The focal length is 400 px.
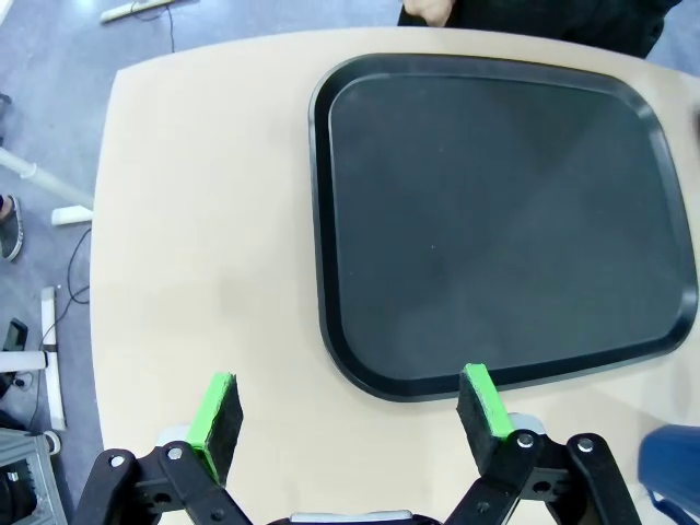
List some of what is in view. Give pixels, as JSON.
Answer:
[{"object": "mug", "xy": [673, 466]}]

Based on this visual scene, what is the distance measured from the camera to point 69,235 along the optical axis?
1142mm

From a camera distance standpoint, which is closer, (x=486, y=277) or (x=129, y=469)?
(x=129, y=469)

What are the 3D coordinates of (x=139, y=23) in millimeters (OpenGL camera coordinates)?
(-910, 1062, -1308)

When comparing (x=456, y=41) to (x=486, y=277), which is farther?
(x=456, y=41)

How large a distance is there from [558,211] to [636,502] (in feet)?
0.93

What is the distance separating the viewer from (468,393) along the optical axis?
0.415 ft

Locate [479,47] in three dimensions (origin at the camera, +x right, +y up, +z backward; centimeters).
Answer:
(11.9, 20.3, -31.1)

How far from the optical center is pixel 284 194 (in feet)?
0.94

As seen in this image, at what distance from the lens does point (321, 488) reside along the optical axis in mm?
255

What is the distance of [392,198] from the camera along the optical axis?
283mm

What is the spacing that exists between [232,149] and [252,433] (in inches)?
8.44

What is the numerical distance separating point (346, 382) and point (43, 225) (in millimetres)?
1455

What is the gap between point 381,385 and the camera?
25.5 cm

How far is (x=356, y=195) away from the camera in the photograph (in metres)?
0.28

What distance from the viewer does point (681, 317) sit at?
26.9cm

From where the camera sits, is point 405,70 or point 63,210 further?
point 63,210

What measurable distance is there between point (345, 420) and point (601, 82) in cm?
38.1
